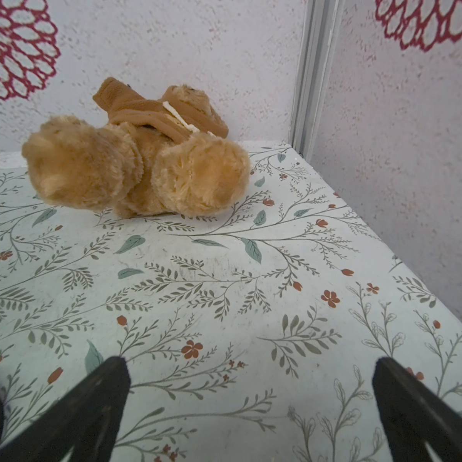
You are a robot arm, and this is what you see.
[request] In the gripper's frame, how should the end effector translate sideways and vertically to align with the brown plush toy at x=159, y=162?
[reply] Go 8.3 centimetres left and 3.3 centimetres up.
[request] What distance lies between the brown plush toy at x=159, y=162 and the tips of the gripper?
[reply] 18.7 centimetres in a straight line.
